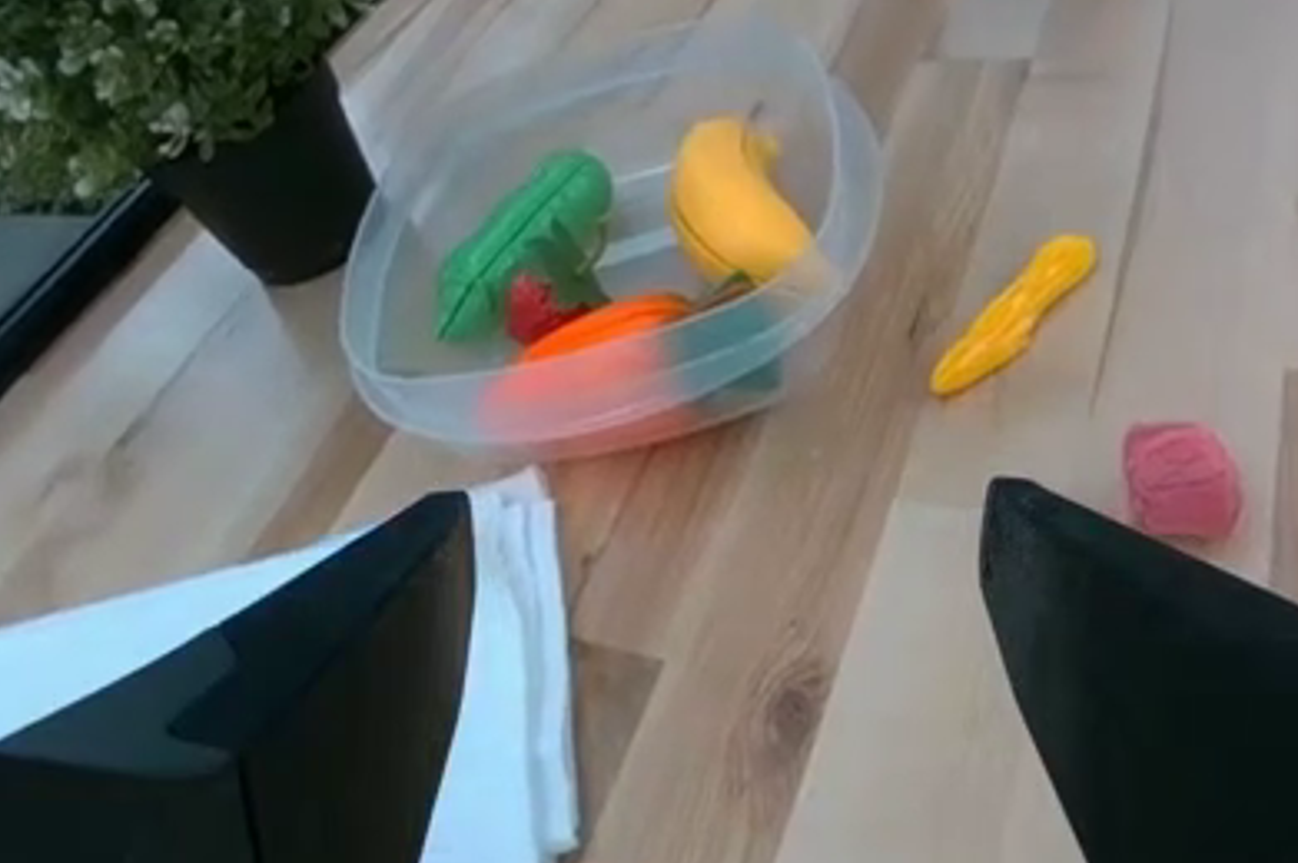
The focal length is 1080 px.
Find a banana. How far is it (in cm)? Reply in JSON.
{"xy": [738, 230], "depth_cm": 33.7}
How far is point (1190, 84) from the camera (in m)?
0.365
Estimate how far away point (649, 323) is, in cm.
30.8
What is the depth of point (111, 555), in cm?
39.2
